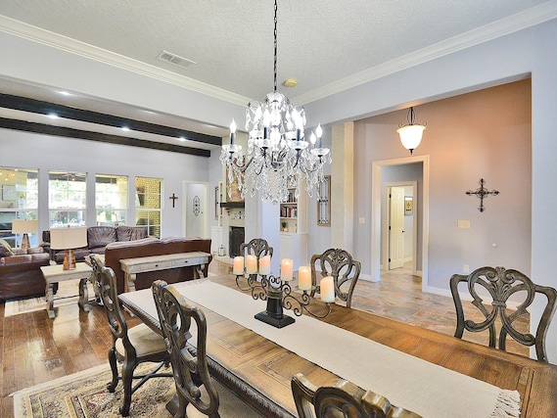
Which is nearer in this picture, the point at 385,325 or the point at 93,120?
the point at 385,325

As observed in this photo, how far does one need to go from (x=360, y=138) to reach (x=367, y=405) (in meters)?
5.47

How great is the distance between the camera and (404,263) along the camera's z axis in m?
7.00

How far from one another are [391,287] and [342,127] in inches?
121

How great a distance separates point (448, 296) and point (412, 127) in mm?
2663

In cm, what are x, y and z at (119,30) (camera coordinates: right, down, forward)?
(-140, -158, 254)

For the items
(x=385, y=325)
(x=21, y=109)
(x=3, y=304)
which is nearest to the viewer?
(x=385, y=325)

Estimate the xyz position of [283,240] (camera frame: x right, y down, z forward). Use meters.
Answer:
(0.11, 0.68, 6.20)

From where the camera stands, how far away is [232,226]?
8191mm

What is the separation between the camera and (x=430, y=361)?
126 cm

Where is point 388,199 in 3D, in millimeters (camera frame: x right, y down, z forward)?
(2497, -224, 6483)

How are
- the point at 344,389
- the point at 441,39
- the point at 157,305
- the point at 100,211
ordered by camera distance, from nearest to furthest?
the point at 344,389, the point at 157,305, the point at 441,39, the point at 100,211

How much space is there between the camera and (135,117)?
605cm

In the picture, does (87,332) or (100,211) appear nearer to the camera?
(87,332)

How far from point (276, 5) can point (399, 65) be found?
1512mm

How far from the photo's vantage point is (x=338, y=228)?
5.43 metres

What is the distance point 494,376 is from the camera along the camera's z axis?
1153 millimetres

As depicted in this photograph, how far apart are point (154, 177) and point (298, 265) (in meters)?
5.21

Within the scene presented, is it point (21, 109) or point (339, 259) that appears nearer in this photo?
point (339, 259)

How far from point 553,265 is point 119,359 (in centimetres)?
322

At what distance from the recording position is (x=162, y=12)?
7.50 feet

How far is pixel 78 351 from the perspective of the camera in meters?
2.80

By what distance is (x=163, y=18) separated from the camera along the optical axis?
2.36 m
